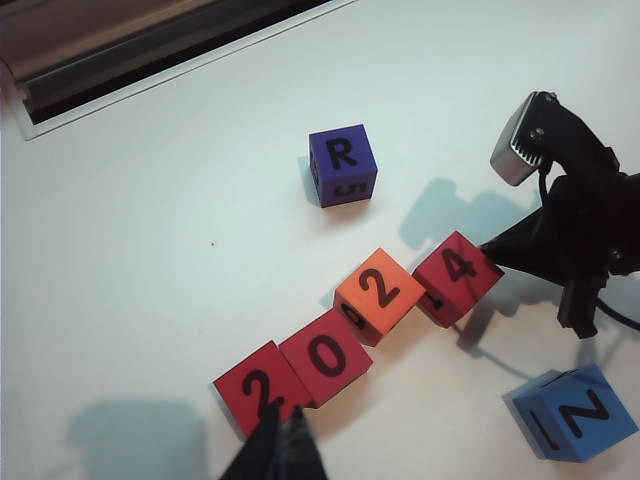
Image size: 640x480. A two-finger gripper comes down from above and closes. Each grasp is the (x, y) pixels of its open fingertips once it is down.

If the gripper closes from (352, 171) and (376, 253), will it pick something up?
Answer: No

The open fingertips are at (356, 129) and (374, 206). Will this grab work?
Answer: Yes

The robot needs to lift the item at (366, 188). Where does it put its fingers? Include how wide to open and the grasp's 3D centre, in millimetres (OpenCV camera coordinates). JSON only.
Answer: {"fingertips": [[297, 183], [382, 160]], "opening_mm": 84, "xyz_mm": [12, -66, 425]}

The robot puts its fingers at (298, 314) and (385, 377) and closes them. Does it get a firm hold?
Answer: Yes

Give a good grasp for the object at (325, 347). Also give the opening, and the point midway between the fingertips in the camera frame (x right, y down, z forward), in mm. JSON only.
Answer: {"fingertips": [[268, 334], [326, 422]], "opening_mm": 80, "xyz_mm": [-25, 105, 352]}

